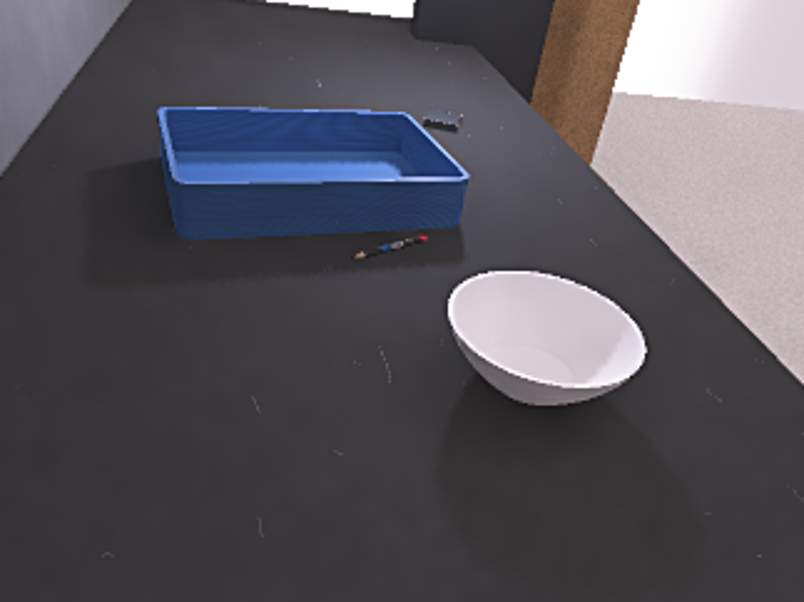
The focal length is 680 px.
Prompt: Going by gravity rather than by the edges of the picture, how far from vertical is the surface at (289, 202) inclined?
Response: 0 deg

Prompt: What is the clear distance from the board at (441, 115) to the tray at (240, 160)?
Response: 14.7 cm

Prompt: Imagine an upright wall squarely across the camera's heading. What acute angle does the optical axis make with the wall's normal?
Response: 33 deg

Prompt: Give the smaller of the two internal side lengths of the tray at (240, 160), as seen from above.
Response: 21.3 cm

